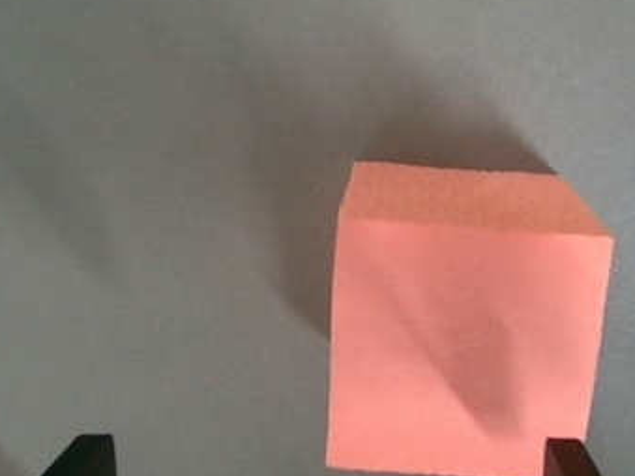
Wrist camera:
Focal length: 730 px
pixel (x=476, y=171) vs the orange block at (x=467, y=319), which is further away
pixel (x=476, y=171)
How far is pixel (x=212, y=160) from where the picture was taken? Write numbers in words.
two hundred fifteen millimetres
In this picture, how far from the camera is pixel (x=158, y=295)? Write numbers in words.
two hundred thirty-one millimetres
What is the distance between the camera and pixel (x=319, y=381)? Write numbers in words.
two hundred thirty-four millimetres
